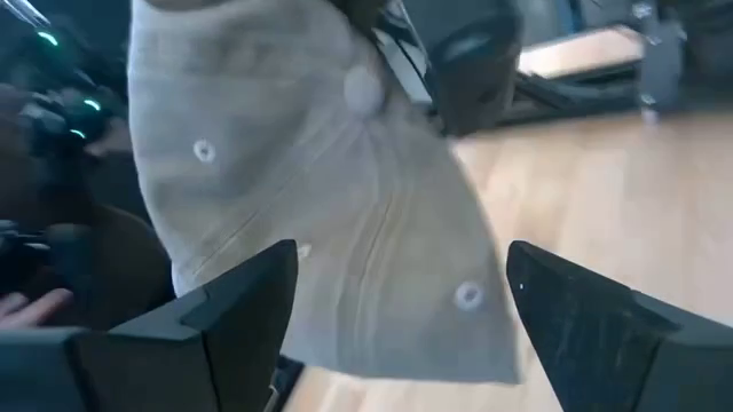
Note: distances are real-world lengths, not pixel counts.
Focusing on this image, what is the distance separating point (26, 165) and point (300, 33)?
579 millimetres

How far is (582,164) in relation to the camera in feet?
1.300

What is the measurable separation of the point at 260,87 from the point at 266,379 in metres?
0.095

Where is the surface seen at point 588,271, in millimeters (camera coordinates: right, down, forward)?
(52, 15, 86)

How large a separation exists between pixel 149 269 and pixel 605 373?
0.703 meters

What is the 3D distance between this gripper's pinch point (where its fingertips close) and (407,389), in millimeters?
277

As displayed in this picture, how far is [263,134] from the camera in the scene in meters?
0.136

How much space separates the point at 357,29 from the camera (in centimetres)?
13.0

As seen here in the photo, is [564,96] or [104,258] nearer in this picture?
[564,96]

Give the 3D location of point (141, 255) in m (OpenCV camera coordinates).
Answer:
(-0.380, 0.084, 0.625)

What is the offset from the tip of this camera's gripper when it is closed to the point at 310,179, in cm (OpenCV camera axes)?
(-3.1, -2.9, 3.1)

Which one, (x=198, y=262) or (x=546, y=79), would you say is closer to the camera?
(x=198, y=262)

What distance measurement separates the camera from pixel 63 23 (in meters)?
0.458

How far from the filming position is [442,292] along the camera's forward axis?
0.418ft

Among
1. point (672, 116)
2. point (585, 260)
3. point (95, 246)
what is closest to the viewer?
point (585, 260)

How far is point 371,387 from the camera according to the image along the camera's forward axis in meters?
0.362

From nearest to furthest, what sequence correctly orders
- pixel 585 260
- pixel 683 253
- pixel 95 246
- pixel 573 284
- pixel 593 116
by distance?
pixel 573 284, pixel 683 253, pixel 585 260, pixel 593 116, pixel 95 246

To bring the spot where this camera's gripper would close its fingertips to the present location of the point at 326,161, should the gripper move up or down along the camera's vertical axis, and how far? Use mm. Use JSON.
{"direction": "up", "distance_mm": 35}

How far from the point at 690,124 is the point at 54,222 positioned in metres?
0.788

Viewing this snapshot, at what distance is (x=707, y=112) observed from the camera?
0.354m

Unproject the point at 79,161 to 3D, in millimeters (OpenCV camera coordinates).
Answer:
(-416, -65, 535)

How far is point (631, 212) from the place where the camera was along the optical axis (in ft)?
1.089

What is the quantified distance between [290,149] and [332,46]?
0.040 m

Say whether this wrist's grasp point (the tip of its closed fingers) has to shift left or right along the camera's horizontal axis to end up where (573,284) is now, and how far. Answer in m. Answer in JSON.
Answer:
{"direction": "right", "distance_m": 0.034}

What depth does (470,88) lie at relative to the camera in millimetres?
90

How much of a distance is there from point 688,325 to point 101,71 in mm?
615
